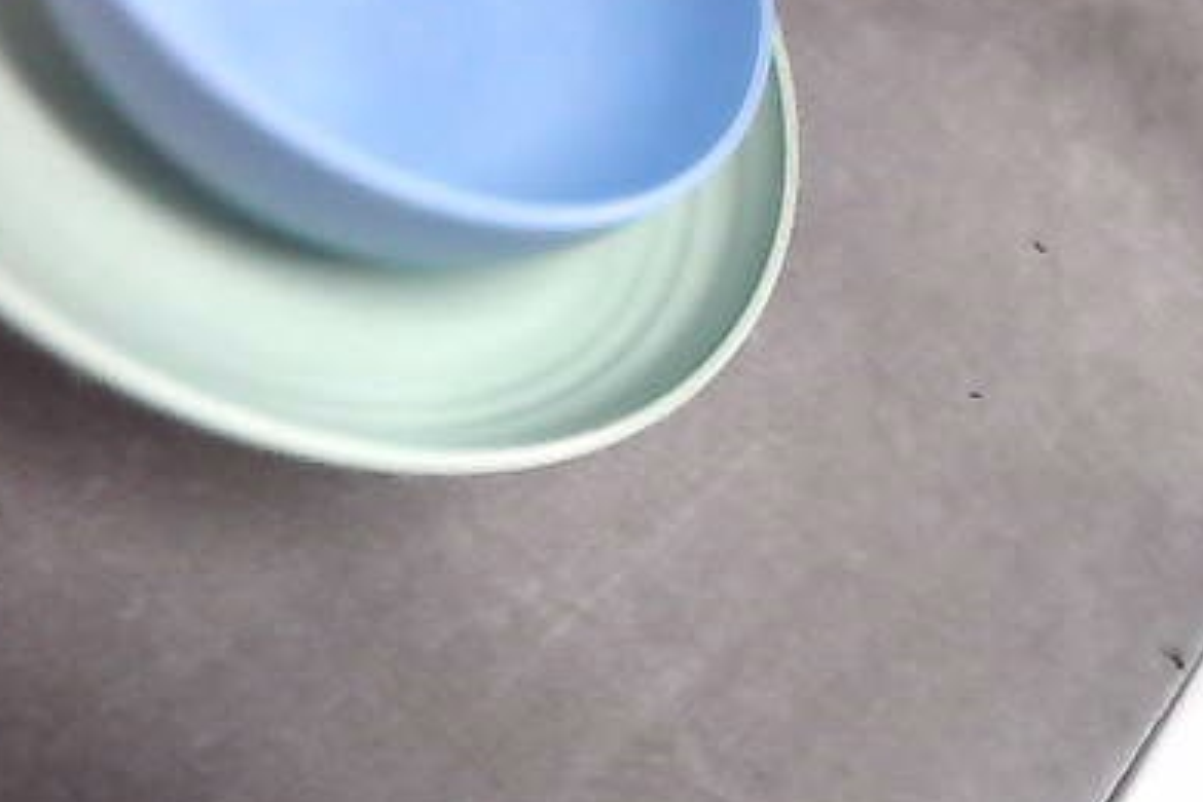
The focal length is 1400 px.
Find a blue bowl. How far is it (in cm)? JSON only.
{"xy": [424, 60], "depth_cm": 34.7}
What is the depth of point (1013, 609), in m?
0.426
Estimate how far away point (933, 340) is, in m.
0.464
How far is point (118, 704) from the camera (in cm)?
31.1
